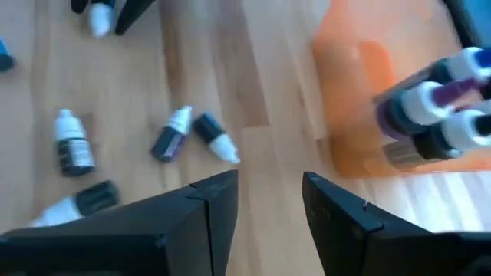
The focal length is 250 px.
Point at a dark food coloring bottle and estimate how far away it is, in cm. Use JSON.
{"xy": [77, 164], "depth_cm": 16.4}
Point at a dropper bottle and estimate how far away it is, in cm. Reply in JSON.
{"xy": [420, 106], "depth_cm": 16.4}
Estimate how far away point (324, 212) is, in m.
0.082
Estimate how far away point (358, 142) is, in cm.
20.7
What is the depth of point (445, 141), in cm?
17.9
